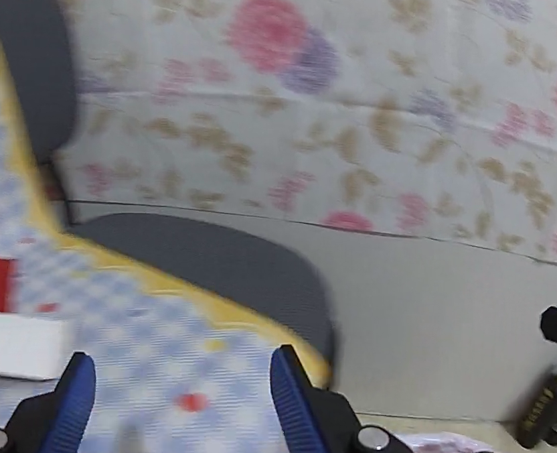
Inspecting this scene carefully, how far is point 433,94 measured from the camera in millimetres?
541

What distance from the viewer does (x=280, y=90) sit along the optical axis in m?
0.559

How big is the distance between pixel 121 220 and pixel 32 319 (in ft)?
0.672

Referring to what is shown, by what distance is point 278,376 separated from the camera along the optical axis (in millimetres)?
113

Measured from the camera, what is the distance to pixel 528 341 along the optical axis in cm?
69.4

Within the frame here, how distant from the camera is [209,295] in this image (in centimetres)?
34.1

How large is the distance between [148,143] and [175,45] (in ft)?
0.518

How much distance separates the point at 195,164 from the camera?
0.614 metres

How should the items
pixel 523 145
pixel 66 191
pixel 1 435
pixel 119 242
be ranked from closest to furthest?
pixel 1 435
pixel 119 242
pixel 66 191
pixel 523 145

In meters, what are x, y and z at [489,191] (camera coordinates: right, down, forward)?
(0.336, -0.058, 0.589)

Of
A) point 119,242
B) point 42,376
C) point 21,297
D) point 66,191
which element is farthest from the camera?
point 66,191

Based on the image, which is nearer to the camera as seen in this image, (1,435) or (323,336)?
(1,435)

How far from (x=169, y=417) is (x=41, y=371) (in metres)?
0.099

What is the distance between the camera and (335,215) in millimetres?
630

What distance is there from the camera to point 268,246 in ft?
1.398

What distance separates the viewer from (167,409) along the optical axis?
0.751ft

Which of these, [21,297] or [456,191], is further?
[456,191]

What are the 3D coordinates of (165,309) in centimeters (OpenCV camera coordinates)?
(-9.1, 6.7, 32.1)

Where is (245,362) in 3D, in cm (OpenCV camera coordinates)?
(-2.1, 9.4, 27.6)

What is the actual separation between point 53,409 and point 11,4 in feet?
1.719

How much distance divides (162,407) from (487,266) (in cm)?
59.7

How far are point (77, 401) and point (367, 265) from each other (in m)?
0.604

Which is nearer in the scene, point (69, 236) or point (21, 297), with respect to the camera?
point (21, 297)
